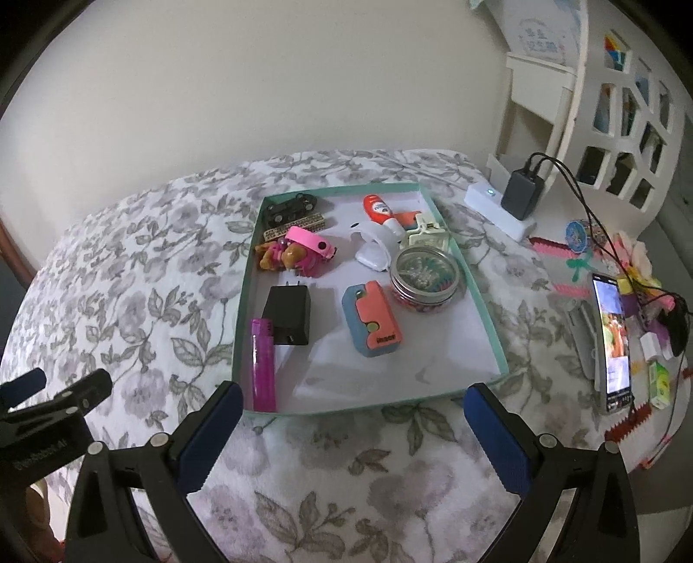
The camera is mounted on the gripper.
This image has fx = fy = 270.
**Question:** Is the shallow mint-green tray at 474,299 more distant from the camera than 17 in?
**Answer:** nope

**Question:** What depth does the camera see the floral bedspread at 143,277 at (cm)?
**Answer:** Approximately 30.6 cm.

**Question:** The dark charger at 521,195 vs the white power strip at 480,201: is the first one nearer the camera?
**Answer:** yep

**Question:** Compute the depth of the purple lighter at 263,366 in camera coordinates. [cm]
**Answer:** Its depth is about 20.3 cm.

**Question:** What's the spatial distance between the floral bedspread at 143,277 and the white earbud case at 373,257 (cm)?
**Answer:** About 33.4 cm apart.

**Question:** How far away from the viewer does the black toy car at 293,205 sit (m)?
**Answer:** The depth is 0.329 m.

